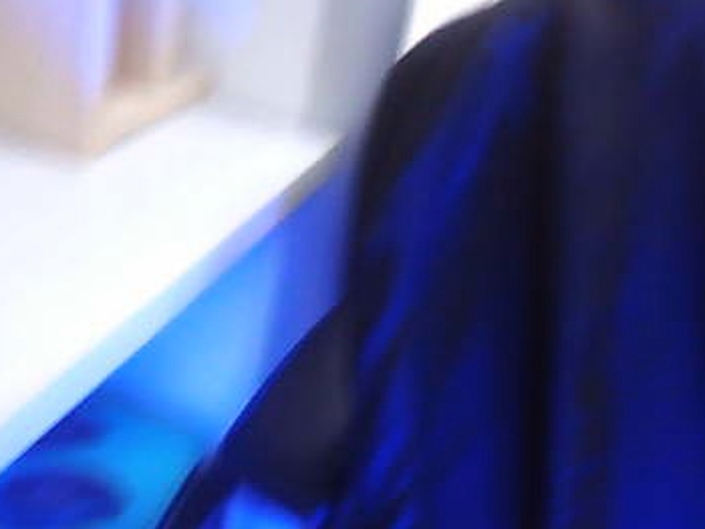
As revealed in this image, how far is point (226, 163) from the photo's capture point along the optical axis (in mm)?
538

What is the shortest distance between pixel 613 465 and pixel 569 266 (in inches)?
4.93

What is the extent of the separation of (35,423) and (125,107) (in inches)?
8.89

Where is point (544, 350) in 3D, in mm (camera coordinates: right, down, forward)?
(90, 40, 421)

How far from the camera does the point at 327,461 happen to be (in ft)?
1.560

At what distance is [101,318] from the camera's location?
0.400m

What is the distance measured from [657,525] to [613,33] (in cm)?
28.0

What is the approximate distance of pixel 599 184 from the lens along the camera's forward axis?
1.294 ft

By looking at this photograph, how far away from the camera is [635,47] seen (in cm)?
39.6

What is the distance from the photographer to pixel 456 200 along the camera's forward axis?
38.8 centimetres

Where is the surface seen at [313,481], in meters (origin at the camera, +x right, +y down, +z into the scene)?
(-0.020, 0.111, 0.465)

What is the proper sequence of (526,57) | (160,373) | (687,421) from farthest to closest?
(160,373) > (687,421) > (526,57)

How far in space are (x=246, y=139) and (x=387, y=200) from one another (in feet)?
0.658

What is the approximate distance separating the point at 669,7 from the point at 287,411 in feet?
0.932

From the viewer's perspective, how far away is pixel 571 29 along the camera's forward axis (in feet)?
1.242

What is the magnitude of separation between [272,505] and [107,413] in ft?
0.978

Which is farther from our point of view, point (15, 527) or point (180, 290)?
point (15, 527)

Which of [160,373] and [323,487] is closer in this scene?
[323,487]

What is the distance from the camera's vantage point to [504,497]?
42.8cm

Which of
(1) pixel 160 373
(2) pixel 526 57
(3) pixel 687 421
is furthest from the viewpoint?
(1) pixel 160 373

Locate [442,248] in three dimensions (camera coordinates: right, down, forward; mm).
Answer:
(39, -7, 394)

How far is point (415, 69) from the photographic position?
40.3cm
